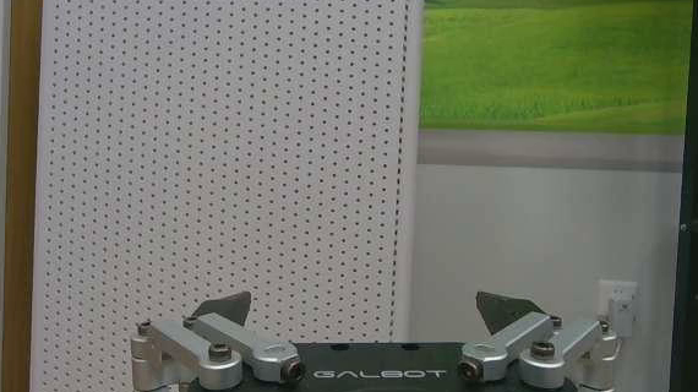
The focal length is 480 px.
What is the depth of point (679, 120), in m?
1.080
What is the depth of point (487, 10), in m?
1.121
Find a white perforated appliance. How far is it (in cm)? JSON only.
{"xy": [230, 39], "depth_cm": 65.8}
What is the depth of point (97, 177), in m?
0.675
